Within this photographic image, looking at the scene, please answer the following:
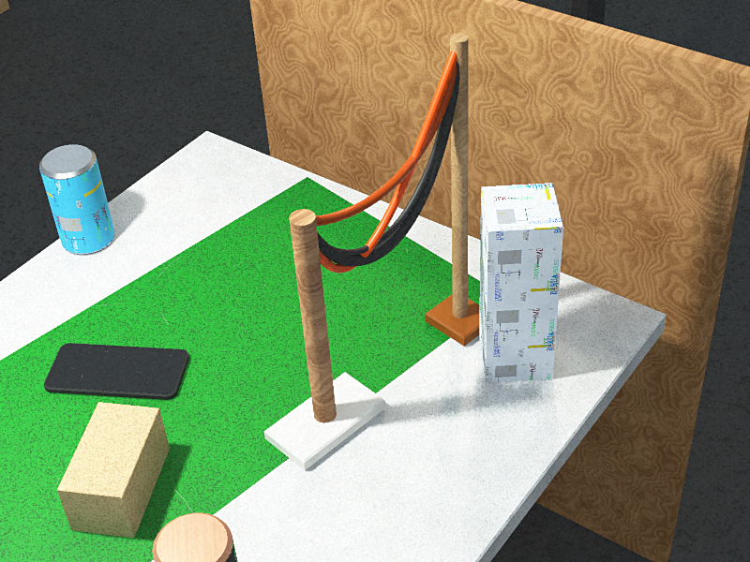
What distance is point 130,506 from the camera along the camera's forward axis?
3.658ft

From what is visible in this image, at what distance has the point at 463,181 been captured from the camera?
1190mm

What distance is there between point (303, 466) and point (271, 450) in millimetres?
45

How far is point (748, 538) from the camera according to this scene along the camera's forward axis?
184.3 cm

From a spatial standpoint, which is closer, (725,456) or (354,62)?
(354,62)

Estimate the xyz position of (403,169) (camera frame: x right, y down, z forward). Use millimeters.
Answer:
(27, -105, 1120)

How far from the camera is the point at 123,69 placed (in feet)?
9.765

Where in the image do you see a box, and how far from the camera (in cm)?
(114, 469), 111.5 cm

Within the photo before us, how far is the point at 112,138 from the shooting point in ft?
9.029

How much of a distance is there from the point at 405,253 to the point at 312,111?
35.9cm

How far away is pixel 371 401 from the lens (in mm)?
1228

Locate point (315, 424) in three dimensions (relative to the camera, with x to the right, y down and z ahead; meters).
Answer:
(-0.060, 0.146, 1.208)

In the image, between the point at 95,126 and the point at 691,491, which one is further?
the point at 95,126

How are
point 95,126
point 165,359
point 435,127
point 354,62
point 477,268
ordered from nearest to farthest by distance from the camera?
point 435,127 < point 165,359 < point 477,268 < point 354,62 < point 95,126

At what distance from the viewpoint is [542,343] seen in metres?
1.223

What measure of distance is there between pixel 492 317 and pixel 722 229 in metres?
0.350

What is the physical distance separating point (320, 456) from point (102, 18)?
2.275 m

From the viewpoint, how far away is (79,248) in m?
1.442
